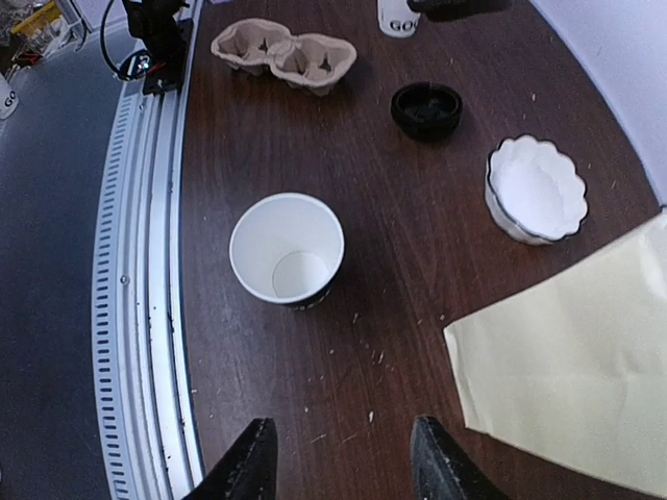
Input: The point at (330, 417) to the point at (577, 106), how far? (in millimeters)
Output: 584
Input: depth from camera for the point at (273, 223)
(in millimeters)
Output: 309
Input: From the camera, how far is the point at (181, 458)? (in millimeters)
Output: 302
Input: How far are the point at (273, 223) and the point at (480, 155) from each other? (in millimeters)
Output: 283
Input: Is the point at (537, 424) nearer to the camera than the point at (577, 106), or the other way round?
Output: point at (537, 424)
